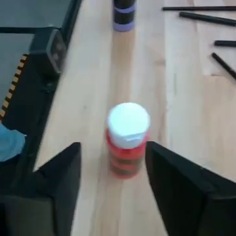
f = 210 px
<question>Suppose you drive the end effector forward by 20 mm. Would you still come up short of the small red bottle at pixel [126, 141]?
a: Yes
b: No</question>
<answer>a: Yes</answer>
